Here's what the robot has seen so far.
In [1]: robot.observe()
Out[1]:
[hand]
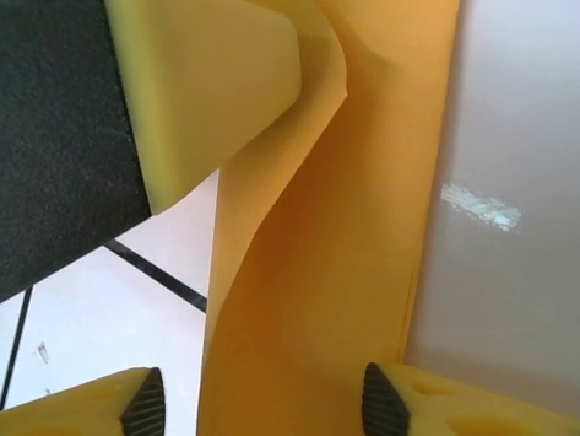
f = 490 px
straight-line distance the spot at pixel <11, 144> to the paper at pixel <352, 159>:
68 mm
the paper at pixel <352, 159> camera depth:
106 mm
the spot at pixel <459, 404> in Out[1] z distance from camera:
74 mm
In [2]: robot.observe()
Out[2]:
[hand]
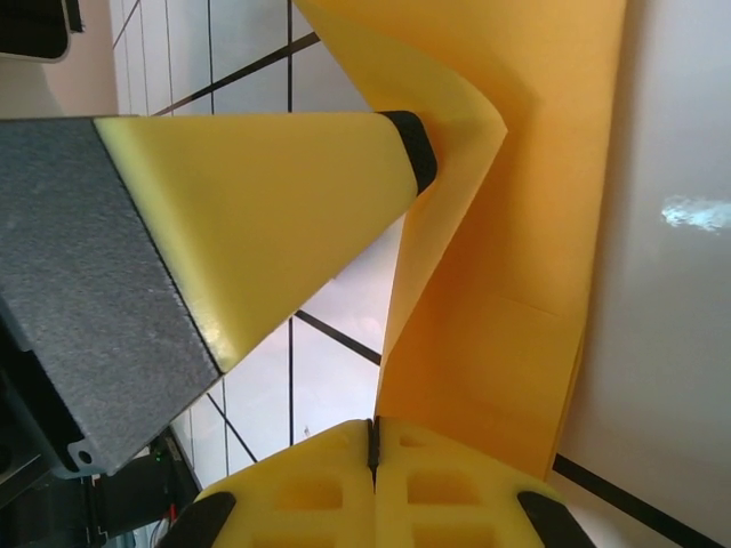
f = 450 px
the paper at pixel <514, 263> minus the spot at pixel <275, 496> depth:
23 mm
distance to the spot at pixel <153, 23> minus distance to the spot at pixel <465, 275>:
254 mm
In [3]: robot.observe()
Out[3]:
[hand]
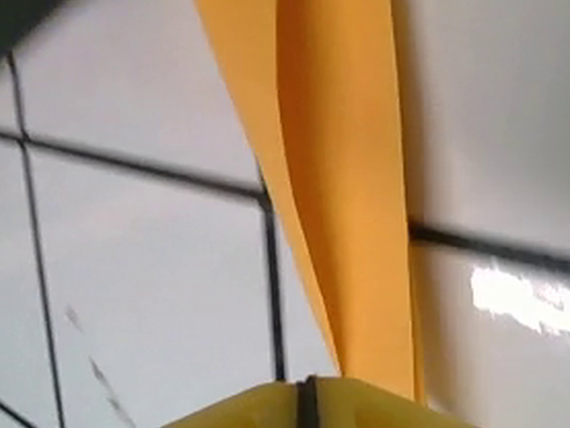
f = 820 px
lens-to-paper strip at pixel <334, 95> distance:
139 mm
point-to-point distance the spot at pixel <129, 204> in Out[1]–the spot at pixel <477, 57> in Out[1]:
71 mm
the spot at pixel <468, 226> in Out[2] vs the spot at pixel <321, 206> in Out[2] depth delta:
32 mm
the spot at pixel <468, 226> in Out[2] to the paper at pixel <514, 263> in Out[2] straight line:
13 mm
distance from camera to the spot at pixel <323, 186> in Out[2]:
65 mm
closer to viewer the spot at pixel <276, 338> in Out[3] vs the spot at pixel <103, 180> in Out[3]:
the spot at pixel <276, 338> in Out[3]
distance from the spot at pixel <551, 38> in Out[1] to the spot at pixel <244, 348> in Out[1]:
90 mm
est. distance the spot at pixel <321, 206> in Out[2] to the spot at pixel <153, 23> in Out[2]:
382 mm
